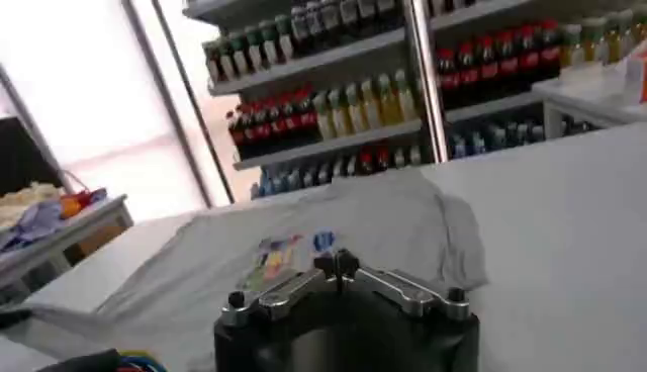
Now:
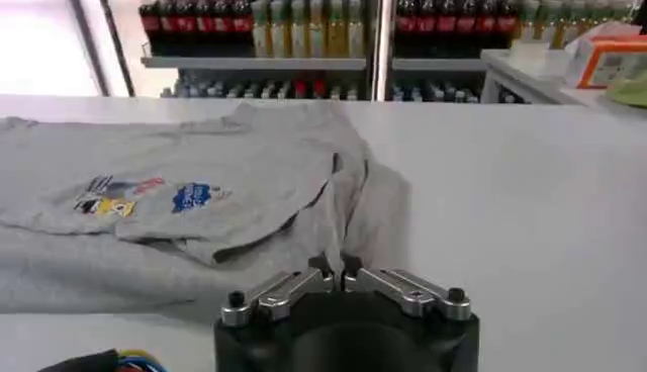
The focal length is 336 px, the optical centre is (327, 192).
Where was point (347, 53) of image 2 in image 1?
[402, 118]
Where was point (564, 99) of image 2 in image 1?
[628, 117]
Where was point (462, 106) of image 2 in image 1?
[518, 150]
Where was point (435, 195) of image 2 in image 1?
[504, 240]
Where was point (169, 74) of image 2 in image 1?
[254, 172]
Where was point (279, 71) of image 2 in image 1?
[345, 148]
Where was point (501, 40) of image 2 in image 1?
[551, 70]
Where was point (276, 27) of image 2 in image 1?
[336, 113]
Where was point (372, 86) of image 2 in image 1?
[432, 142]
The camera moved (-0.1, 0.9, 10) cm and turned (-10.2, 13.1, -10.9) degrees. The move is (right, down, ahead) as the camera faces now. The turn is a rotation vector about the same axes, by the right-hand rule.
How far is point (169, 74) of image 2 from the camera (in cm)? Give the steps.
Same point in image 1: (254, 172)
Lens distortion: small
Corrected for the turn = (254, 172) rotated by (10.2, -13.1, 10.9) degrees = (176, 83)
Parallax in y = 83 - 74 = 9 px, too small to triangulate
Depth by eye: about 198.2 cm
